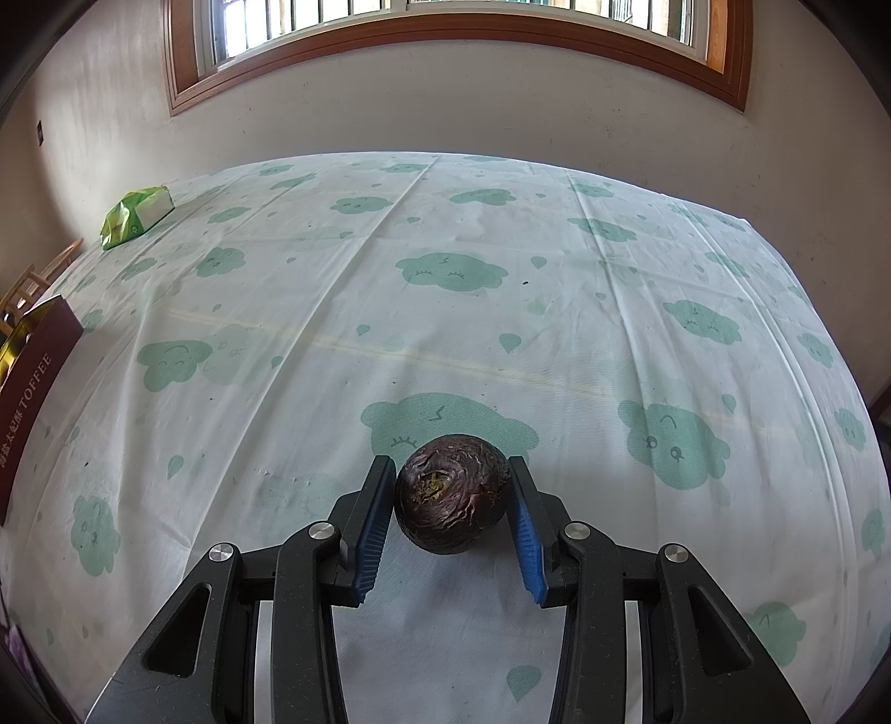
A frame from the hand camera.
How wide does the hand have to open to take the dark wrinkled fruit seen at (x=453, y=486)?
(1) 74 millimeters (2) 39 millimeters
(2) 39 millimeters
I'd like the distance from the camera to the dark wrinkled fruit seen at (x=453, y=486).
(1) 45 millimeters (2) 210 millimeters (3) 97 millimeters
(3) 97 millimeters
